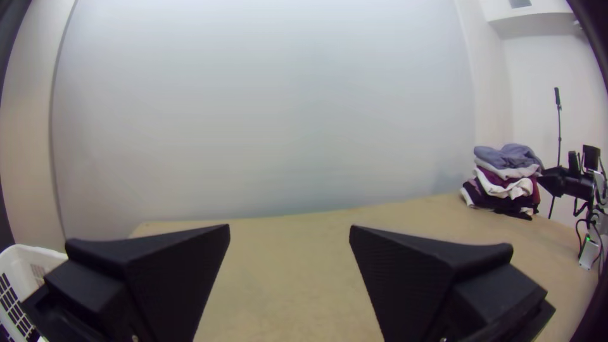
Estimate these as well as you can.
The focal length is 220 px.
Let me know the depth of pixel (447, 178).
808 millimetres

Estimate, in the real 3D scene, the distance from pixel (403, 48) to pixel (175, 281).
891 millimetres

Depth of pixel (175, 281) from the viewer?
60 millimetres

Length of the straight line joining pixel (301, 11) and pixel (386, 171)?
586 millimetres

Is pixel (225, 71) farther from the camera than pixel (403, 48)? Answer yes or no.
No

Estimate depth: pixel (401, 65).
637 millimetres

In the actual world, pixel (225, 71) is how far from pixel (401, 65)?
596 millimetres

